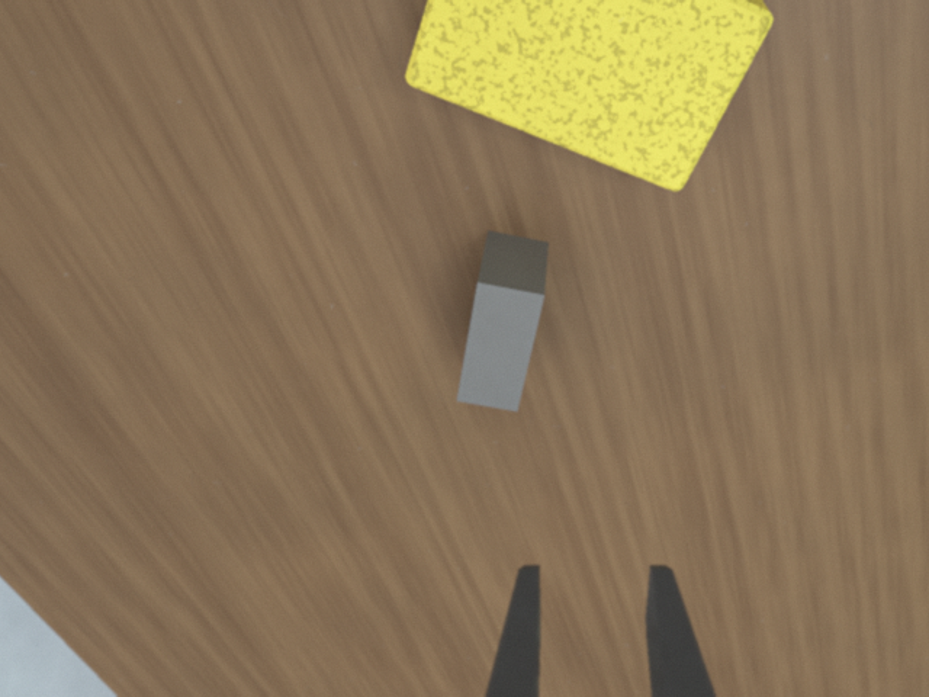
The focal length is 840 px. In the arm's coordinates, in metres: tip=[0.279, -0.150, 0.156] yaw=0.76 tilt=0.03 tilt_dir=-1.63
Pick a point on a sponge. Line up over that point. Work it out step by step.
Sponge: at (595, 71)
Going straight down, the gripper lands at: (590, 50)
Offset right in the image ≈ 0.002 m
Offset up in the image ≈ -0.006 m
Image right, in the arm's axes = (cos(yaw), sin(yaw)) = (cos(0.76), sin(0.76)) = (0.725, 0.689)
Image up, in the arm's axes = (-sin(yaw), cos(yaw)) = (-0.689, 0.725)
Move = offset right × image right + offset up × image up = 0.002 × (0.725, 0.689) + (-0.006) × (-0.689, 0.725) = (0.006, -0.003) m
Goal = tip + move = (0.279, -0.150) + (0.006, -0.003) = (0.285, -0.153) m
Distance to move = √(0.006² + (-0.003)²) = 0.007 m
Already lined up (within 0.02 m)? 0.007 < 0.02, so yes
